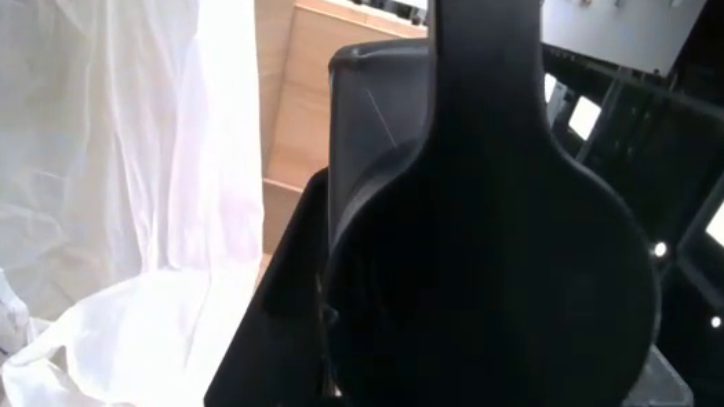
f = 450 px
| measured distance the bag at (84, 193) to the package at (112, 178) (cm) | 2.1 |
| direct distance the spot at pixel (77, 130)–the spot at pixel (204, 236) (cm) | 11.1 |
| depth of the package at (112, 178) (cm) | 33.2 |
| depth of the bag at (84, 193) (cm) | 32.7 |
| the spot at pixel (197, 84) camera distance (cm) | 29.7 |
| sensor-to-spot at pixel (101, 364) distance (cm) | 31.8 |
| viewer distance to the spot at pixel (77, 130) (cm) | 31.0 |
